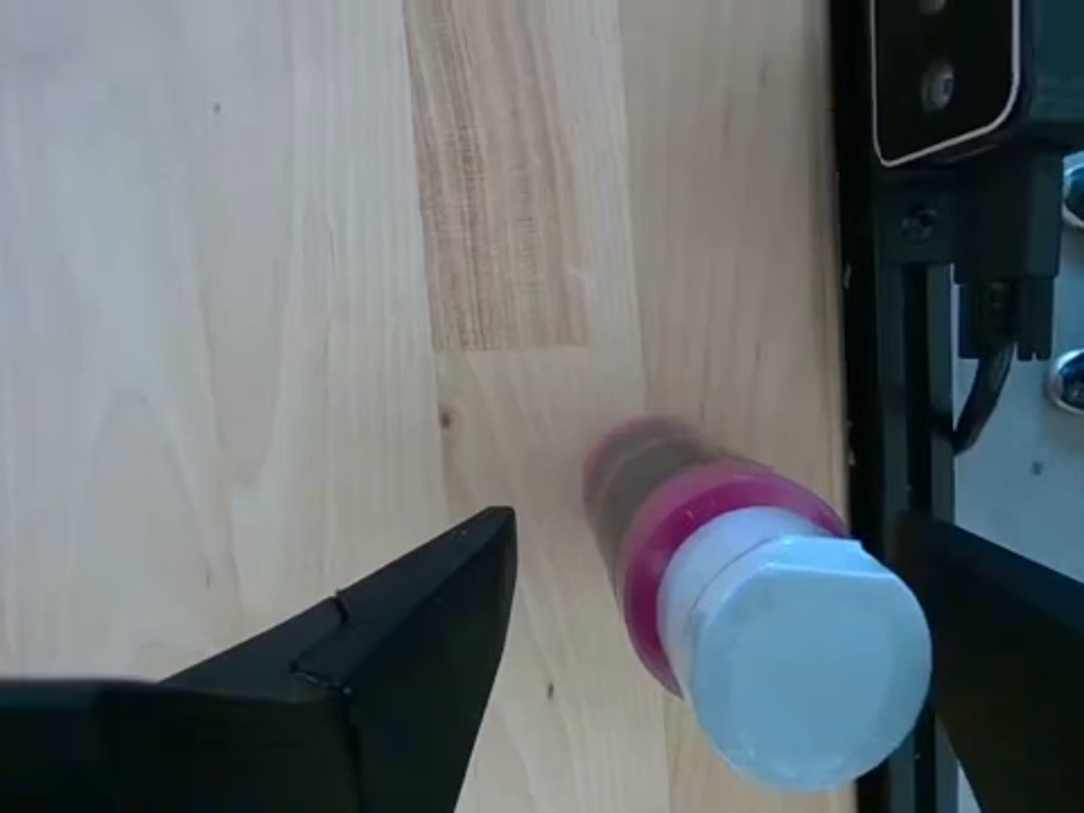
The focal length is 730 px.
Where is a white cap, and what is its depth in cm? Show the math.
Position in the image: (791, 619)
Opposite edges: (685, 542), (893, 750)
Span in pixels = √((893 − 685)² + (750 − 542)²) = 294 px
Physical span ≈ 3.2 cm
Distance from the camera = focal length × physical span ÷ span in pixels = 730 × 3.2 ÷ 294 = 7.9 cm
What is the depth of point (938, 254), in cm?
16.6
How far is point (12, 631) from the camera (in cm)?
15.5
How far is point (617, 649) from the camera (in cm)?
17.7
